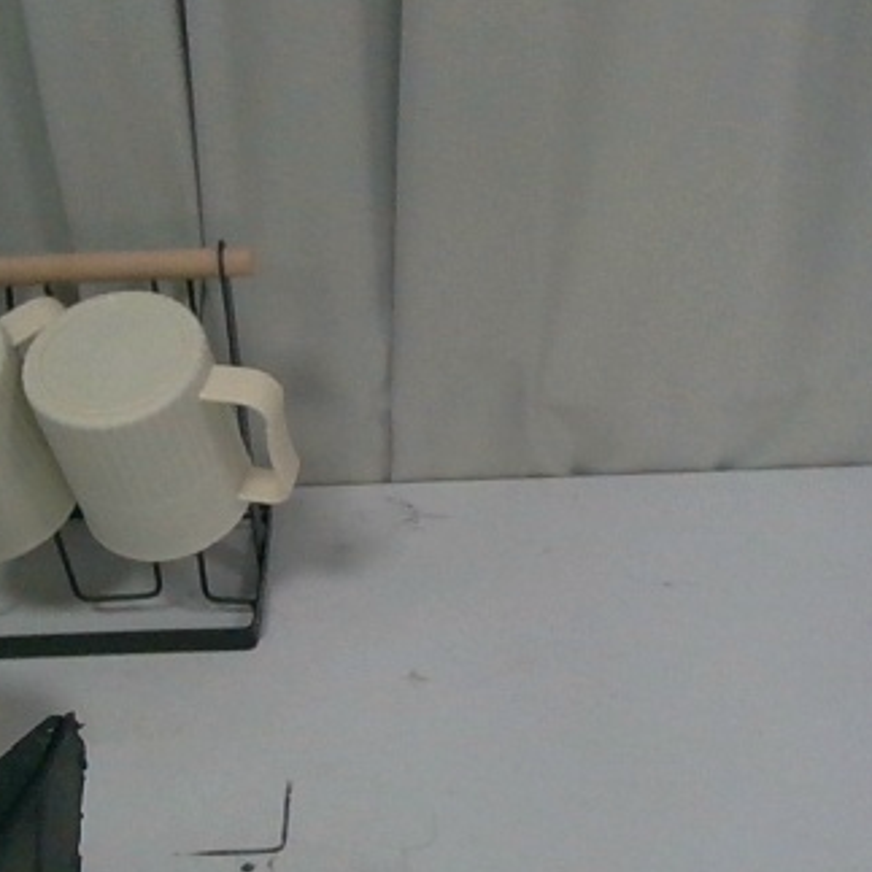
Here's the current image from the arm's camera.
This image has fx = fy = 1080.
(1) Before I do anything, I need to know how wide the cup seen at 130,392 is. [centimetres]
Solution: 8.9 cm
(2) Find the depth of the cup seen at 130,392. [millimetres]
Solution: 422 mm
